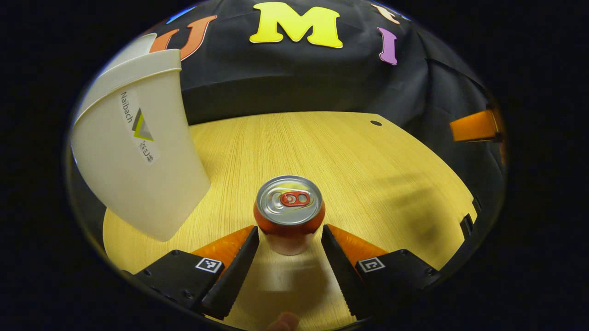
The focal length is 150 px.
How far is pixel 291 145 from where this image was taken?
0.36 m

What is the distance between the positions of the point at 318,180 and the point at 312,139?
0.520 feet

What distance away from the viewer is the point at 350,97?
0.52 m

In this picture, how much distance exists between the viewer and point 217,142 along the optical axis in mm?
376

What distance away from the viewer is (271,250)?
16.7 centimetres

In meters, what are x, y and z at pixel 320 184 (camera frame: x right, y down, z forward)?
(0.049, 0.030, 0.256)

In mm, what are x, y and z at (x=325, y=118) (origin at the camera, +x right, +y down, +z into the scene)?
(119, -210, 499)

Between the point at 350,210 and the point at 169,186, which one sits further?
the point at 350,210

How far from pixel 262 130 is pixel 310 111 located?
0.795ft

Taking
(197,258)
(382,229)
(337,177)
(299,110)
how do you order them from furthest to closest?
1. (299,110)
2. (337,177)
3. (382,229)
4. (197,258)

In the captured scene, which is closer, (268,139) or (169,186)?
(169,186)

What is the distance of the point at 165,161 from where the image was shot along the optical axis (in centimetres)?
14.4

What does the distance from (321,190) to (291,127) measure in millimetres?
268

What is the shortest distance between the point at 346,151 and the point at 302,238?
0.922ft

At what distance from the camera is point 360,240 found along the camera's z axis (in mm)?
103

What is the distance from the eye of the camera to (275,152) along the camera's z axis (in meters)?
0.34

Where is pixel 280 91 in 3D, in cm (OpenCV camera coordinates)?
(-4.2, -32.2, 46.3)

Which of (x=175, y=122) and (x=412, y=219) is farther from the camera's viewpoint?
(x=412, y=219)

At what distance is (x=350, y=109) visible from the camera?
0.57m

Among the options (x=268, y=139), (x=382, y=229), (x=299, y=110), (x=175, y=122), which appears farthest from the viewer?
(x=299, y=110)

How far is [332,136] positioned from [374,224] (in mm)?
288

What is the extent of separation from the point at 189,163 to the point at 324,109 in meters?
0.55

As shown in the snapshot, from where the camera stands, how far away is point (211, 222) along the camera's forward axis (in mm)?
195
